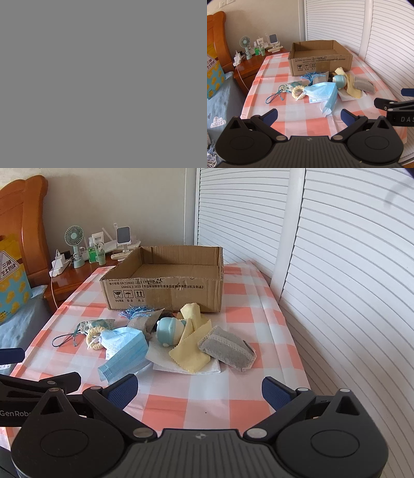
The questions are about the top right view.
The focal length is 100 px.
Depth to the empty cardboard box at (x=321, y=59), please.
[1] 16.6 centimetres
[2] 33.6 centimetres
2
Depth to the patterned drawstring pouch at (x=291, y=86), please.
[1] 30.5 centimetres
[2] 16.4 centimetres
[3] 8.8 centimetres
1
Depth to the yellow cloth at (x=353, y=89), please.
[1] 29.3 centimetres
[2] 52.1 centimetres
1
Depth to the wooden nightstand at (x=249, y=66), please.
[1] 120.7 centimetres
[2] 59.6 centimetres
2
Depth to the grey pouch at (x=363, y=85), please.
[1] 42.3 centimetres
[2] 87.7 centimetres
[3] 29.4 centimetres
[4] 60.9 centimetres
3
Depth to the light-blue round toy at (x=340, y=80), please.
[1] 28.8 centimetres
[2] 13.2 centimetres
1
